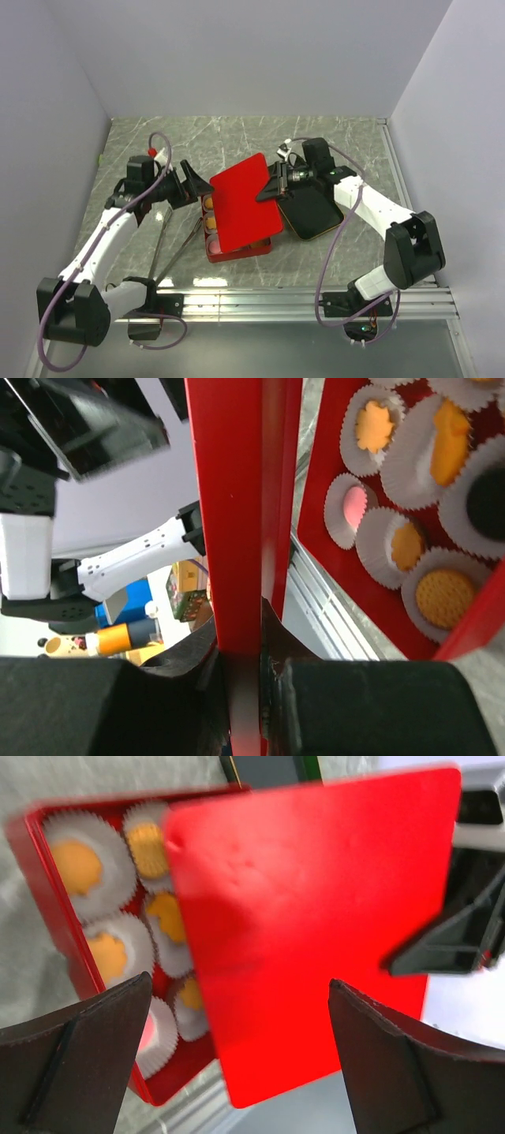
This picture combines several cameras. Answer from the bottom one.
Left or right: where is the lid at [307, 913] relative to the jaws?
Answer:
right
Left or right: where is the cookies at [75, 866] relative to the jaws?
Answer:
left
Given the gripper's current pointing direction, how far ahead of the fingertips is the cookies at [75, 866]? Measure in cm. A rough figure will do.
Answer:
11
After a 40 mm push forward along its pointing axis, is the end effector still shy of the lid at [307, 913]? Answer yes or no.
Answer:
yes
